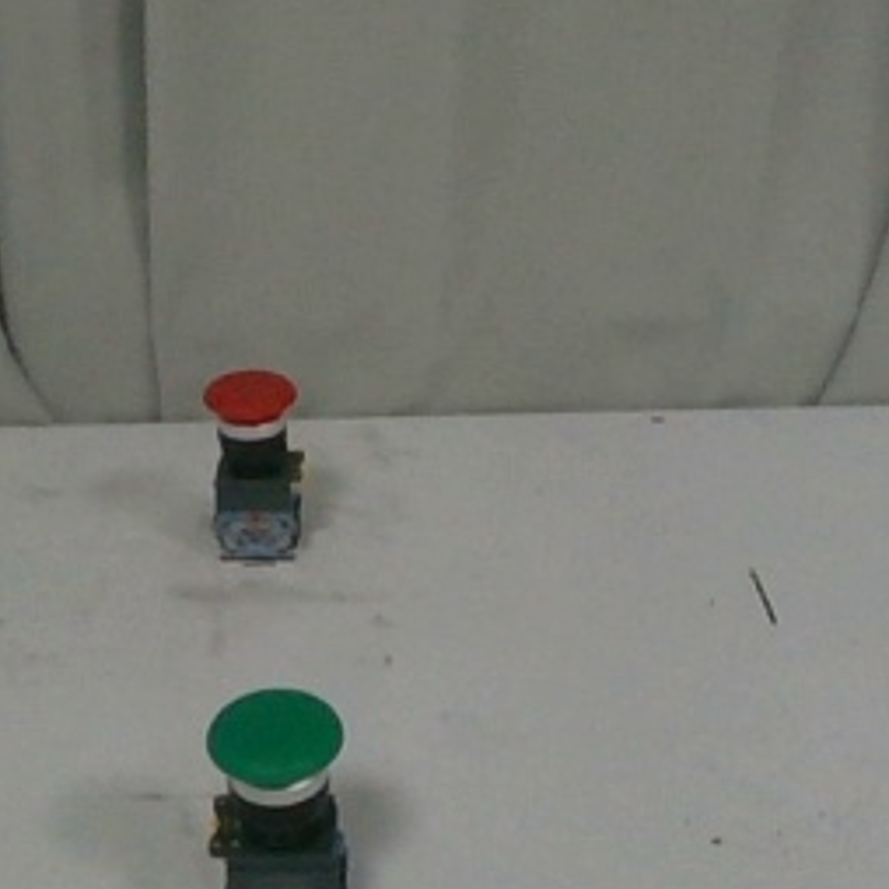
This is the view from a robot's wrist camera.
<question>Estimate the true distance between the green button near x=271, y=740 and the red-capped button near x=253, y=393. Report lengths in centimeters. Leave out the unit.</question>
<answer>21.7</answer>
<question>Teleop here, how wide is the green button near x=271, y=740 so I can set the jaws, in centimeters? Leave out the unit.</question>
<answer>3.7</answer>
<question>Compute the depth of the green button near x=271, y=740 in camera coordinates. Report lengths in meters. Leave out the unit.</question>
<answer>0.383</answer>
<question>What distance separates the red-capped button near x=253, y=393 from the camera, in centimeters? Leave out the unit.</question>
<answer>57.0</answer>
